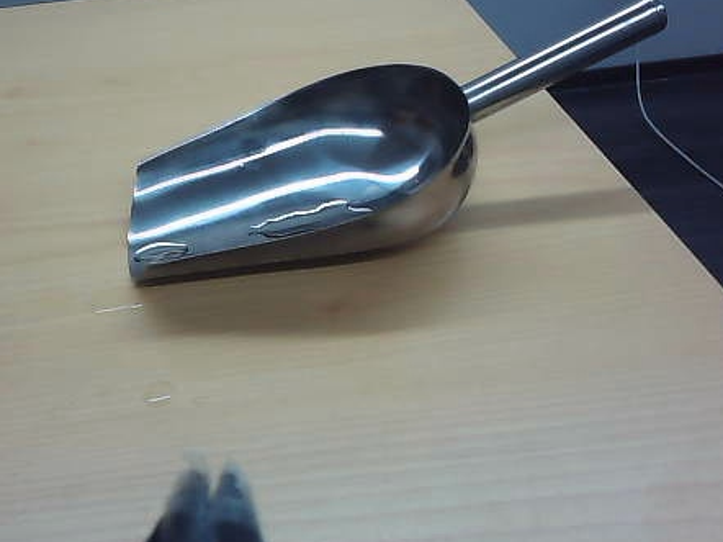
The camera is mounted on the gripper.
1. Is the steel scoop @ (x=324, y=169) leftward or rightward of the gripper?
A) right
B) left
A) right
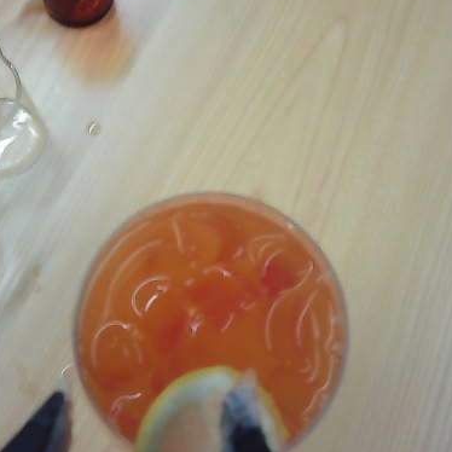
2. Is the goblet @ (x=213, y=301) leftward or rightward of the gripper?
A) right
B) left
A) right
